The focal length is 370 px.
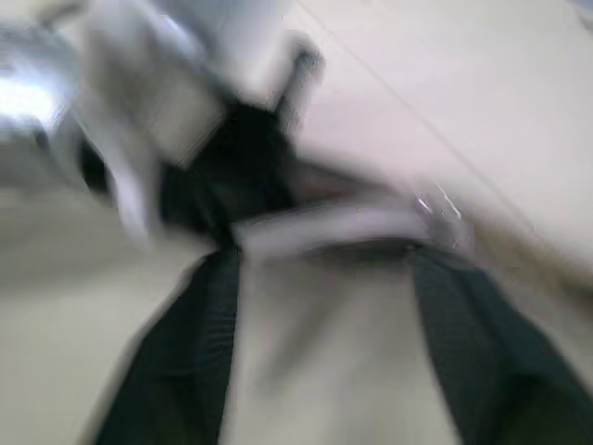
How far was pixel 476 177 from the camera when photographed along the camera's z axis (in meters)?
0.27

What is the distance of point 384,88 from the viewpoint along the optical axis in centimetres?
31.9

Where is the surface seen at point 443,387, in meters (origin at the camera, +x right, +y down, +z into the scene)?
(0.032, 0.035, 0.078)

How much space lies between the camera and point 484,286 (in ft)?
0.24

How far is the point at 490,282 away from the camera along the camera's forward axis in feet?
0.24

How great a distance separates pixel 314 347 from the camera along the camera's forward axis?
0.441ft

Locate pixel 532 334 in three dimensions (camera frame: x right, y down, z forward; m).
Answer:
(0.042, 0.020, 0.064)

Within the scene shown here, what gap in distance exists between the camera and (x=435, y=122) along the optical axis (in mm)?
299

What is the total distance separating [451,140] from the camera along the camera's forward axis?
28.9cm

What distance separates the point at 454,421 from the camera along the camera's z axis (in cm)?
7.3

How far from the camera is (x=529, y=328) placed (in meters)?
0.06

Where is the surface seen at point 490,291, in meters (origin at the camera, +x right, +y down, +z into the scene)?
(0.039, 0.014, 0.071)
